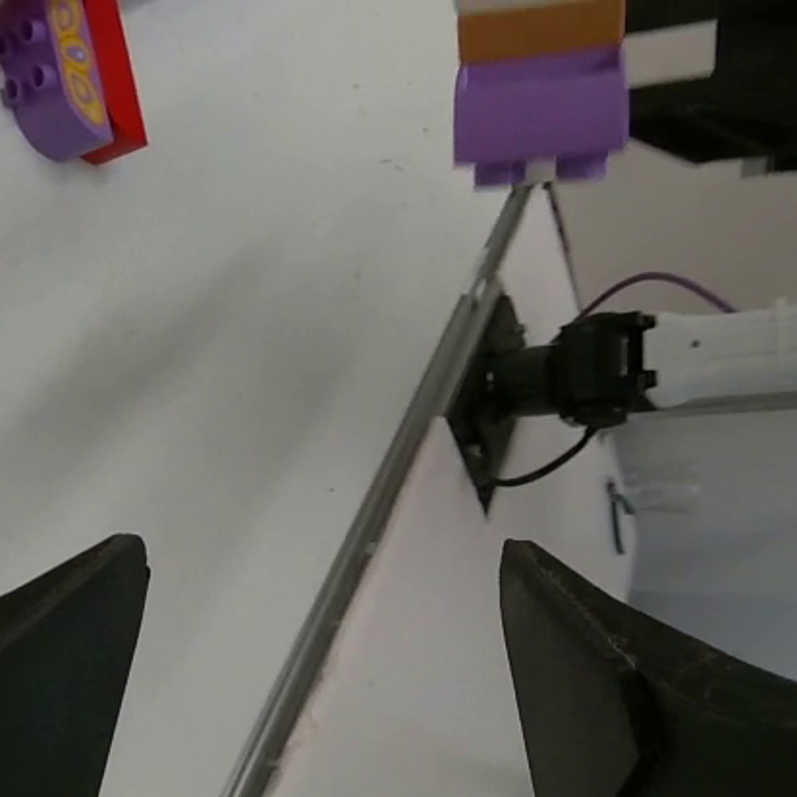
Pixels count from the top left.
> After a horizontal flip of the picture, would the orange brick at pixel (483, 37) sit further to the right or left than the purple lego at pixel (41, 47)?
left
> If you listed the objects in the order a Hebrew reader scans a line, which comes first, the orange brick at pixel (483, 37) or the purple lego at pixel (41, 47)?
the orange brick
